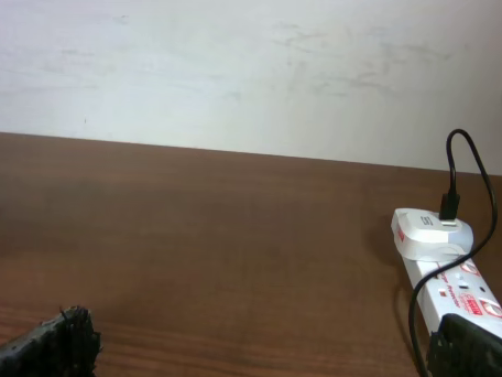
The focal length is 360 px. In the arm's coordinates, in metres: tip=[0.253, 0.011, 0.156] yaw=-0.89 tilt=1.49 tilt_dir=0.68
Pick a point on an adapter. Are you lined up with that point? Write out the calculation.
Adapter: at (427, 225)
Where the gripper would land if lowered straight down: below the image
Gap right in the image ≈ 0.160 m
Gap up in the image ≈ 0.224 m
Image right, in the arm's axes = (cos(yaw), sin(yaw)) = (cos(-0.89), sin(-0.89)) = (0.629, -0.777)
Image up, in the arm's axes = (-sin(yaw), cos(yaw)) = (0.777, 0.629)
Move = gap right × image right + gap up × image up = 0.160 × (0.629, -0.777) + 0.224 × (0.777, 0.629) = (0.275, 0.017) m
New position = tip + move = (0.253, 0.011) + (0.275, 0.017) = (0.528, 0.028) m
Length of the move = √(0.275² + 0.017²) = 0.276 m
Lined up (within 0.02 m)? 0.276 ≥ 0.02, so no
